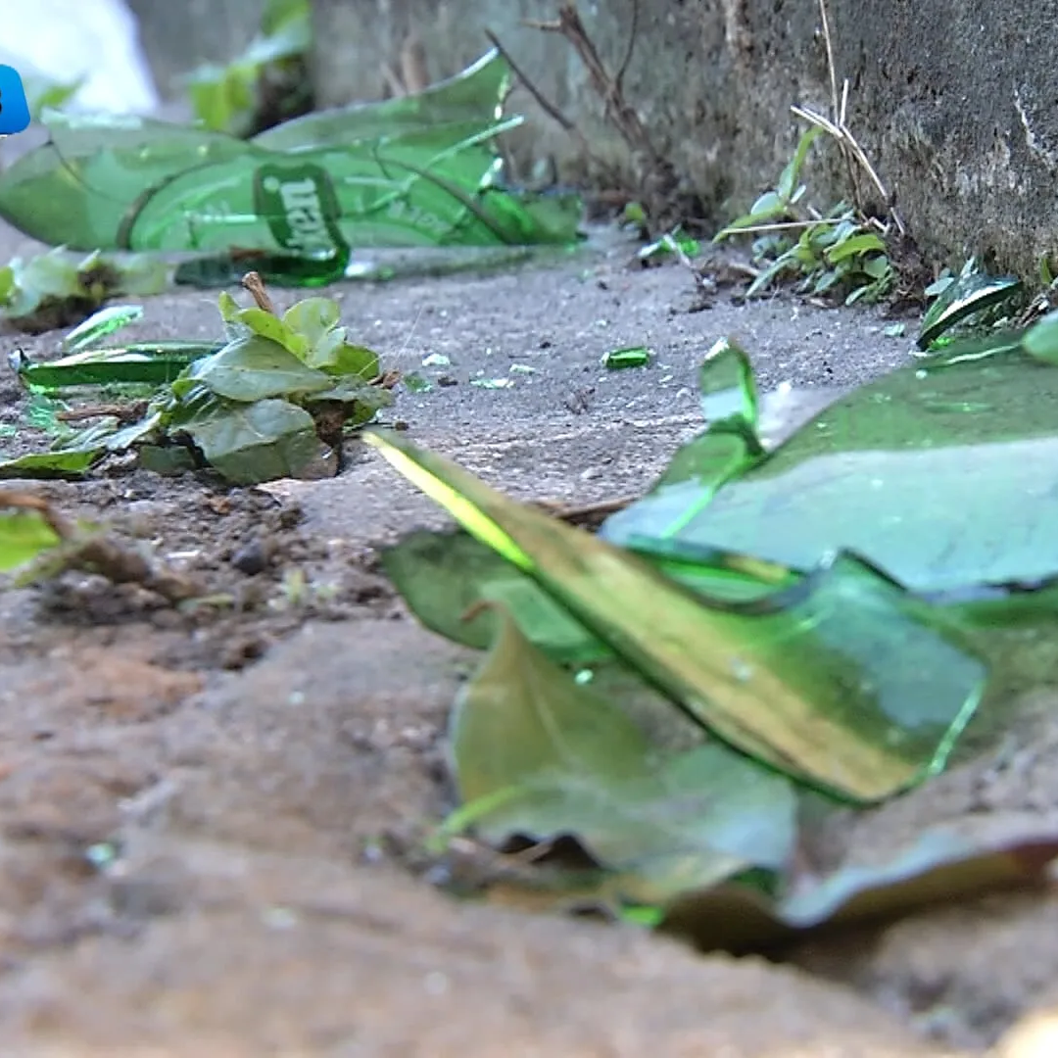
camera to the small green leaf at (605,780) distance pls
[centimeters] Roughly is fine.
Around 28 centimeters
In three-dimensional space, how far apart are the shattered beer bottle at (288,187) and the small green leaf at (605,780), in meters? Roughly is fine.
Around 0.32 meters
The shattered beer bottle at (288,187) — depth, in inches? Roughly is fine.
Around 22 inches
